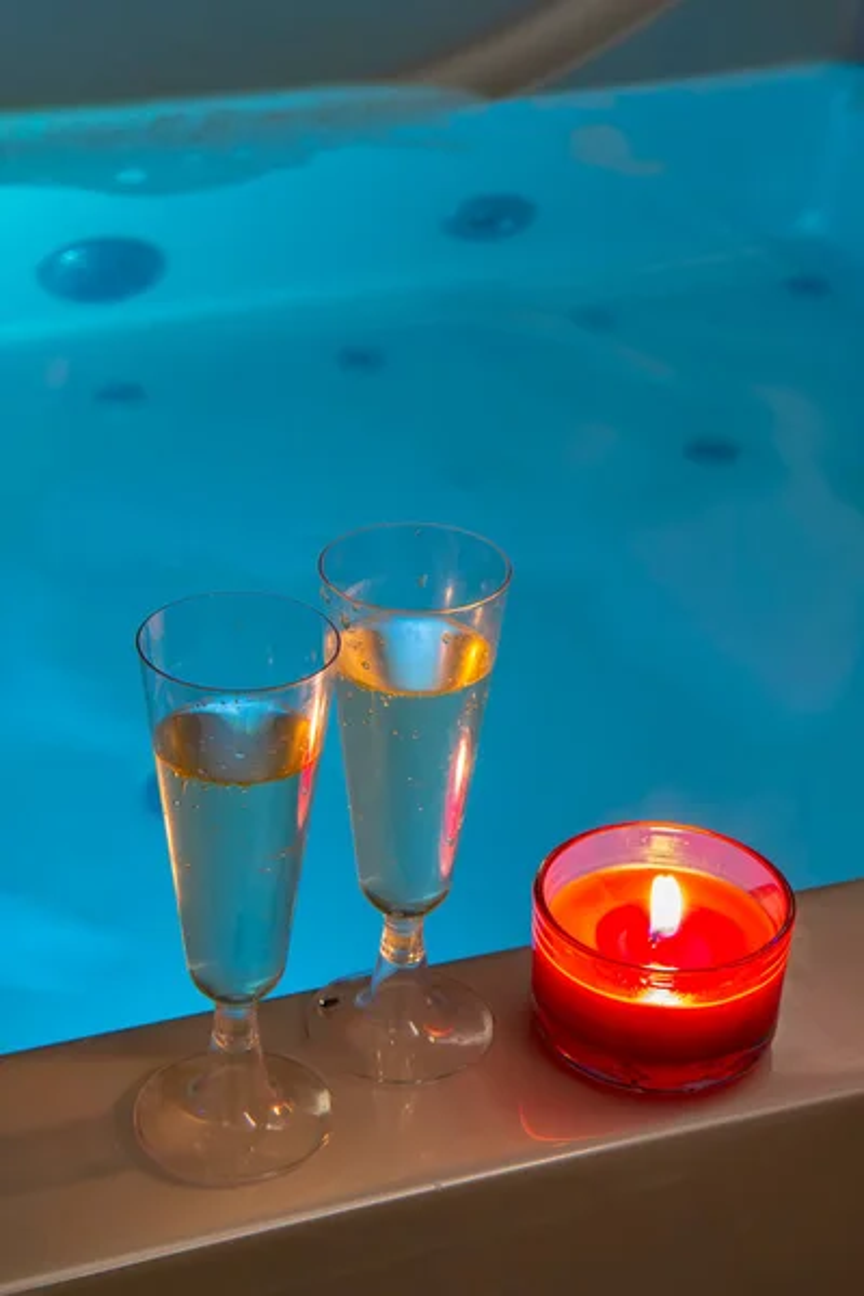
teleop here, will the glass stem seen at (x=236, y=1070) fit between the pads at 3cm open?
yes
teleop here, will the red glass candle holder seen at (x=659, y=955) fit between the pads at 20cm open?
yes
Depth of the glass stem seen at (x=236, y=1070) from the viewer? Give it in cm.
70.3cm
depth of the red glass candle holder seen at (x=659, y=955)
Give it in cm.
72.5cm
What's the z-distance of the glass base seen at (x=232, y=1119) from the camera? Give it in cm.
69.8cm
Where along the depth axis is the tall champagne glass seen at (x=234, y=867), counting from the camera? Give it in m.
0.654m
